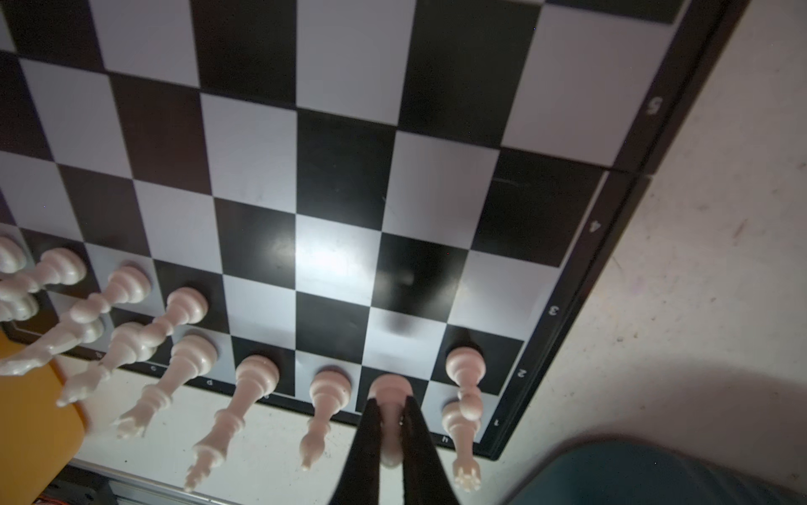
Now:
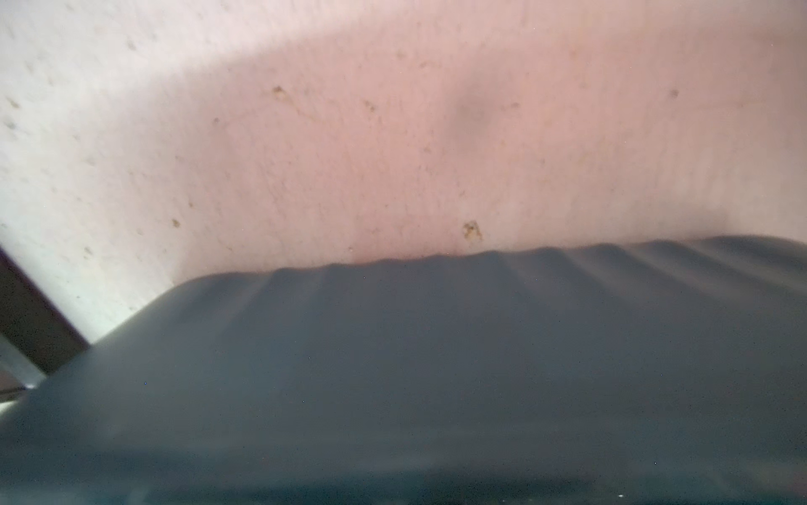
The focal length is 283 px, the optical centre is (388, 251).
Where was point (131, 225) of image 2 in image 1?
[617, 398]
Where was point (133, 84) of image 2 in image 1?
[711, 361]
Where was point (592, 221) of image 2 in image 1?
out of view
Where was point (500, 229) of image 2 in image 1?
out of view
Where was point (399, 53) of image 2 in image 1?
out of view
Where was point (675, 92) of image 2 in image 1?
out of view
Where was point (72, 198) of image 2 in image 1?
[604, 375]
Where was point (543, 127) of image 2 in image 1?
out of view
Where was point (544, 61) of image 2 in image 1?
out of view
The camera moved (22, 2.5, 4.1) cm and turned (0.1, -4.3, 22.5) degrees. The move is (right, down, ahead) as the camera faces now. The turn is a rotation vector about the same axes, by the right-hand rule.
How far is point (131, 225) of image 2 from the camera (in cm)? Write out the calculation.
Match in image 1: (617, 398)
Lens distortion: small, but non-square pixels can throw off triangulation
Depth by eye ~ 8.8 cm
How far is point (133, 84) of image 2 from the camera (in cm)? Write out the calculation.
Match in image 1: (711, 361)
Lens distortion: small, but non-square pixels can throw off triangulation
Depth by eye ~ 7.1 cm
